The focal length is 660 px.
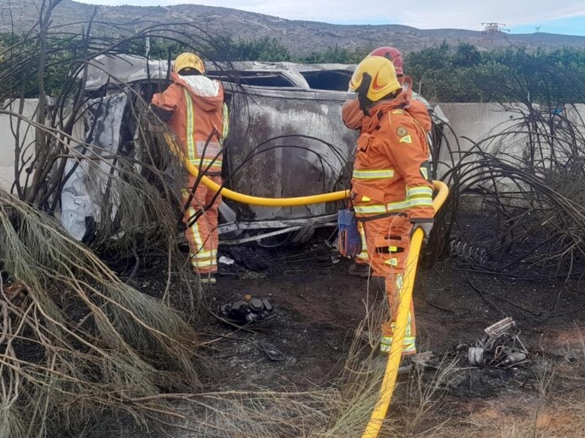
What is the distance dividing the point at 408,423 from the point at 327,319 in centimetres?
168

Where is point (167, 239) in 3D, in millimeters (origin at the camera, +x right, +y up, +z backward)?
(-819, -132, -4334)

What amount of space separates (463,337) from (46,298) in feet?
9.47

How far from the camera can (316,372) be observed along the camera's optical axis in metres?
4.07

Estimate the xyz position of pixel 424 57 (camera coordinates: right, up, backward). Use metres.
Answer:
(3.17, 3.88, -16.01)

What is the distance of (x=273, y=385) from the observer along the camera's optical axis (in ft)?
12.7

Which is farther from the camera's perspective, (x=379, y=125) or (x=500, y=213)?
(x=500, y=213)

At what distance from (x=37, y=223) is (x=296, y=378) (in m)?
1.73

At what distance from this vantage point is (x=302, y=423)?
123 inches

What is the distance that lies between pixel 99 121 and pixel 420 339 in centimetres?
297

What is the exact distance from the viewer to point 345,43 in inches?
1163

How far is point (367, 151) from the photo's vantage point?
4.13 meters

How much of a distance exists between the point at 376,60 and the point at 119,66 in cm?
263

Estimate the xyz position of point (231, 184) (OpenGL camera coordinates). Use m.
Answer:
(-0.55, 0.31, -5.94)

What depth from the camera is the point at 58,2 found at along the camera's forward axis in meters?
4.06

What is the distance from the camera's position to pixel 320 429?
3064mm

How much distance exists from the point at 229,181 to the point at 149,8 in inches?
890

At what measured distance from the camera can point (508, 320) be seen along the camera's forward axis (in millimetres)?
4522

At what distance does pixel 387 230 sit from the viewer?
13.4ft

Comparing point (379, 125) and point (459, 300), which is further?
point (459, 300)
